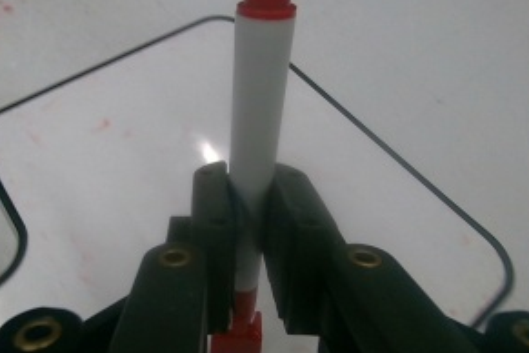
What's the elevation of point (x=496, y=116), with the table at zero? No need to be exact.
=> Roughly 0cm.
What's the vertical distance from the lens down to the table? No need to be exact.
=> Roughly 15cm.
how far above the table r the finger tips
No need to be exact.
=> Roughly 5cm.
